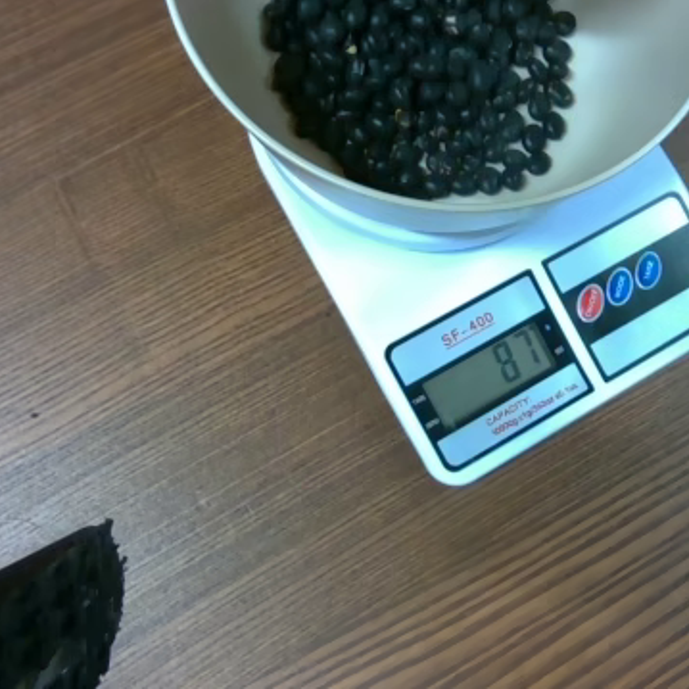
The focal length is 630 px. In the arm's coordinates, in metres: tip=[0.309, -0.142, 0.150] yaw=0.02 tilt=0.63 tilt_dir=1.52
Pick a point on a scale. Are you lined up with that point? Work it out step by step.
Scale: at (557, 363)
Where the gripper would land if it went straight down: (401, 494)
Gap right in the image: about 0.060 m
Gap up in the image: about 0.053 m
Image right, in the arm's axes = (cos(yaw), sin(yaw)) = (cos(0.02), sin(0.02)) = (1.000, 0.020)
Image up, in the arm's axes = (-sin(yaw), cos(yaw)) = (-0.020, 1.000)
Move = gap right * image right + gap up * image up = 0.060 * (1.000, 0.020) + 0.053 * (-0.020, 1.000) = (0.059, 0.054) m
Goal = tip + move = (0.309, -0.142) + (0.059, 0.054) = (0.368, -0.088) m
Length of the move = sqrt(0.059^2 + 0.054^2) = 0.080 m
Lined up (within 0.02 m)? 0.080 >= 0.02, so no
